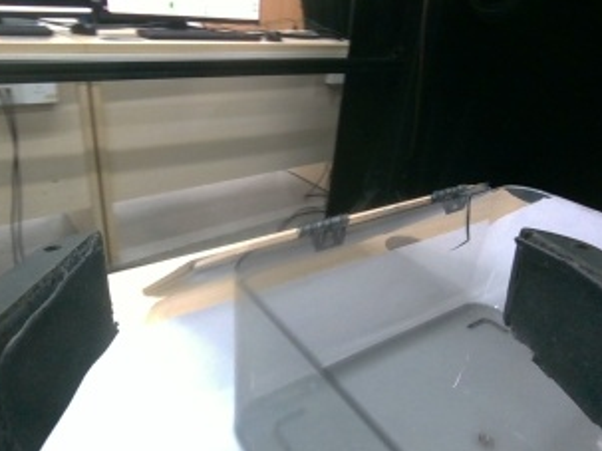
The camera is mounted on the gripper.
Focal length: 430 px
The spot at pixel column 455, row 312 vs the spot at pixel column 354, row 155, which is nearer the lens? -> Looks like the spot at pixel column 455, row 312.
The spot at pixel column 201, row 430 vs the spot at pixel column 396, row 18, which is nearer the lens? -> Looks like the spot at pixel column 201, row 430.
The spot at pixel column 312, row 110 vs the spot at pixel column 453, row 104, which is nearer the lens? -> Looks like the spot at pixel column 453, row 104.
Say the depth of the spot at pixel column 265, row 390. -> Roughly 0.8 ft.
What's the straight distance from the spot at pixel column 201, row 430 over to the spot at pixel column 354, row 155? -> It comes to 4.4 ft.
